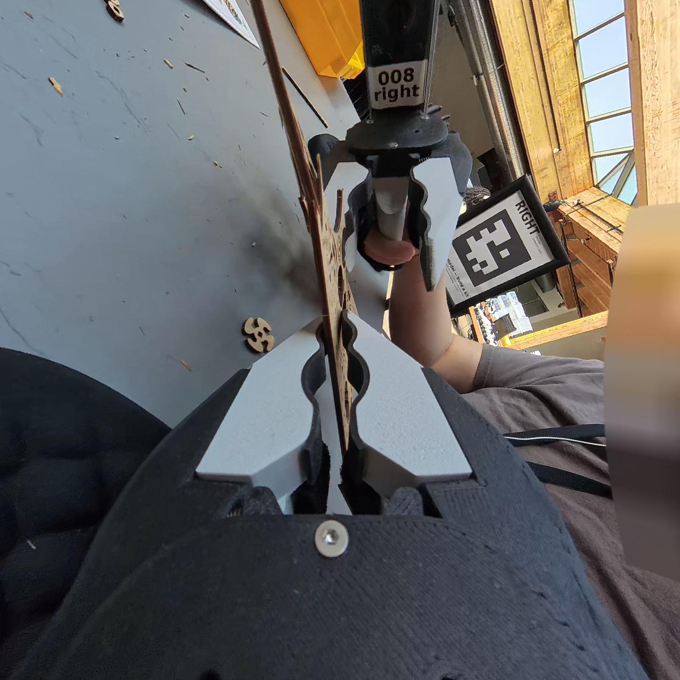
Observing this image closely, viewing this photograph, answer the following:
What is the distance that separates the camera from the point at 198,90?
0.196 metres

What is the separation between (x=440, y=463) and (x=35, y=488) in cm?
9.3

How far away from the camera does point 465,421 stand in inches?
3.01

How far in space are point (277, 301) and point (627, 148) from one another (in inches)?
301.86

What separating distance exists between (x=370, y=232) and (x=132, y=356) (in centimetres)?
20.9

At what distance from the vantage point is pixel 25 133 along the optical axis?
10.3cm

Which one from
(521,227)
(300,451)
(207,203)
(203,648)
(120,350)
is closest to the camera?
(203,648)

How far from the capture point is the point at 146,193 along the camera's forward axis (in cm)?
13.6

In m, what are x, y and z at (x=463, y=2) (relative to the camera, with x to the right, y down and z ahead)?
(2.088, -5.696, 4.812)

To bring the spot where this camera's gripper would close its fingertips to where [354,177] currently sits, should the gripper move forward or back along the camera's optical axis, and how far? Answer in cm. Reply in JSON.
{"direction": "forward", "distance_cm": 3.6}

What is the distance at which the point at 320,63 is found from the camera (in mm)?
467

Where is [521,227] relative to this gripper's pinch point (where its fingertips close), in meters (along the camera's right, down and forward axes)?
(0.472, -0.278, 0.587)

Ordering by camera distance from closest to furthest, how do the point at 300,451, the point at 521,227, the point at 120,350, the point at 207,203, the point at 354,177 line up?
1. the point at 300,451
2. the point at 120,350
3. the point at 207,203
4. the point at 354,177
5. the point at 521,227

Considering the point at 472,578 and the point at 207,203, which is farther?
the point at 207,203

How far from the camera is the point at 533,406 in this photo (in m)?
0.337

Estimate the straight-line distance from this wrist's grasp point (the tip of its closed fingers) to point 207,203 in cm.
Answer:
10.3

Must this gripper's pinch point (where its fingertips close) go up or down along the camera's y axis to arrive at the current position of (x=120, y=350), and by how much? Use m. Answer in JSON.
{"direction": "down", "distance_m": 0.018}

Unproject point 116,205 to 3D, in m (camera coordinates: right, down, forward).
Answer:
(-0.096, -0.058, 0.122)

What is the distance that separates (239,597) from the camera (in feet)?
0.143

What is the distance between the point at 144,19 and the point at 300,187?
0.193 m

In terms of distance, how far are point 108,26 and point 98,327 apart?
0.559 feet

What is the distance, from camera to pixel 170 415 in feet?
0.370

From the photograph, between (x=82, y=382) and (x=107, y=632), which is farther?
(x=82, y=382)

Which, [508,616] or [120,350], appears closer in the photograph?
[508,616]

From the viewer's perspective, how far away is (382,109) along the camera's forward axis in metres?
0.219

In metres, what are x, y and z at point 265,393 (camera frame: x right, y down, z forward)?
(-0.023, 0.016, 0.086)

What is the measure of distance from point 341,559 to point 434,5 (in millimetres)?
254
